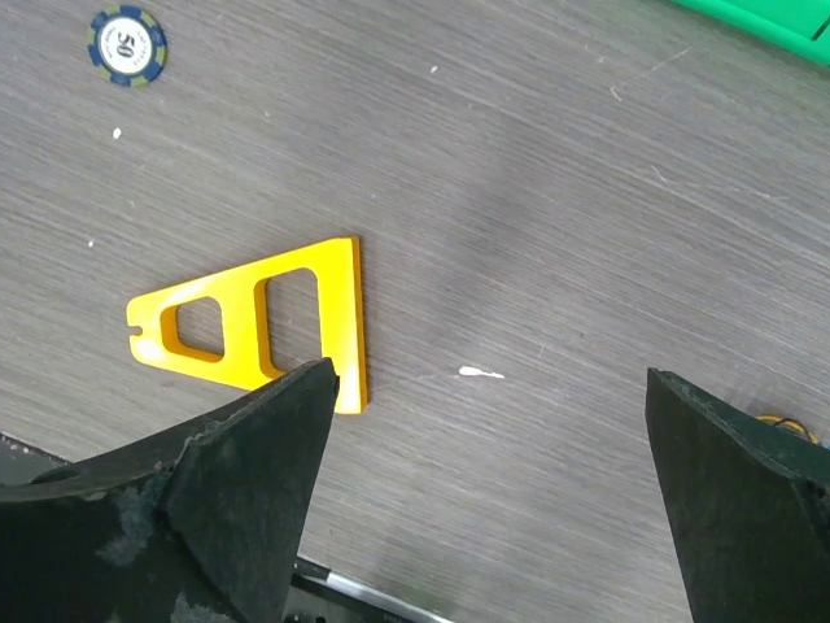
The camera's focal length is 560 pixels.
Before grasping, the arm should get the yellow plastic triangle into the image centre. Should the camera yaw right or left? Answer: Left
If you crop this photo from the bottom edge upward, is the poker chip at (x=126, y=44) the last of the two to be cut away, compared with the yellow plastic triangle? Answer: Yes
